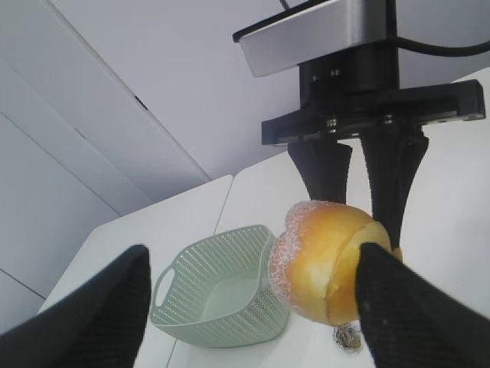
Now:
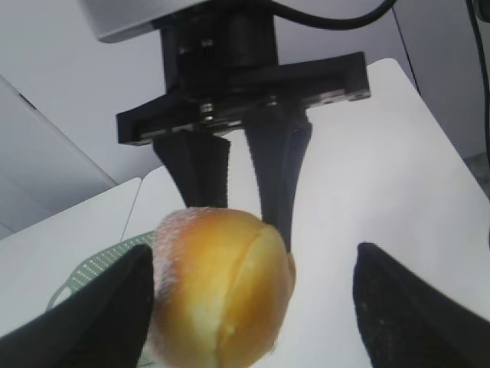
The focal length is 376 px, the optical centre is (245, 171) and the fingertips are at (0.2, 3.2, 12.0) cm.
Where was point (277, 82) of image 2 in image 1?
[395, 103]
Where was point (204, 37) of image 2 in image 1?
[333, 68]
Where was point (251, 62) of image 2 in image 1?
[373, 87]
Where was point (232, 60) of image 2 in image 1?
[356, 85]
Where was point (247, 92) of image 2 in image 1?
[367, 111]
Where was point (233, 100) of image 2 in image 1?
[355, 117]
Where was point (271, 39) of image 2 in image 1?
[393, 67]
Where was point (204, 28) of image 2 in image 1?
[333, 61]
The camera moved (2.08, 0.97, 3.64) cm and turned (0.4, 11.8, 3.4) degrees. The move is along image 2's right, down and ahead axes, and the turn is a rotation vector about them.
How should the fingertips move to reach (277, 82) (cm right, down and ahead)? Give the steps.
Match in image 1: (395, 103)
Lens distortion: small
Without the rotation = (395, 103) rotated by (-0.4, -11.8, -3.4) degrees = (307, 103)
Shift in x = 307 - 277 = 30 px
Pixels from centre = 307 - 245 = 62 px
Depth = (focal length * move right - pixels from centre * move ahead) / shift = (376 * 2.08 - 62 * 3.64) / 30 = (782.08 - 225.68) / 30 = 556.4 / 30 = 18.5 cm
Right of the camera = (x - centre x) * depth / focal length = (277 - 245) * 18.5 / 376 = 1.6 cm
Down from the camera = (y - centre y) * depth / focal length = (82 - 171) * 18.5 / 376 = -4.4 cm
Offset = (right, down, depth) - fingertips = (1.6, -4.4, 18.5) - (0.2, 3.2, 12.0) = (1.4, -7.6, 6.5) cm
Between the fingers? no
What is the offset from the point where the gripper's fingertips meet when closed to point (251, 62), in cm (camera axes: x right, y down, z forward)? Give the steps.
Match in image 1: (373, 87)
Lens distortion: small
Without the rotation = (373, 87) rotated by (-0.4, -11.8, -3.4) degrees = (286, 89)
Shift in x = 286 - 251 = 35 px
Pixels from centre = 286 - 245 = 41 px
Depth = (focal length * move right - pixels from centre * move ahead) / shift = (376 * 2.08 - 41 * 3.64) / 35 = (782.08 - 149.24) / 35 = 632.84 / 35 = 18.1 cm
Right of the camera = (x - centre x) * depth / focal length = (251 - 245) * 18.1 / 376 = 0.3 cm
Down from the camera = (y - centre y) * depth / focal length = (62 - 171) * 18.1 / 376 = -5.2 cm
Offset = (right, down, depth) - fingertips = (0.3, -5.2, 18.1) - (0.2, 3.2, 12.0) = (0.1, -8.4, 6.1) cm
Between the fingers? no
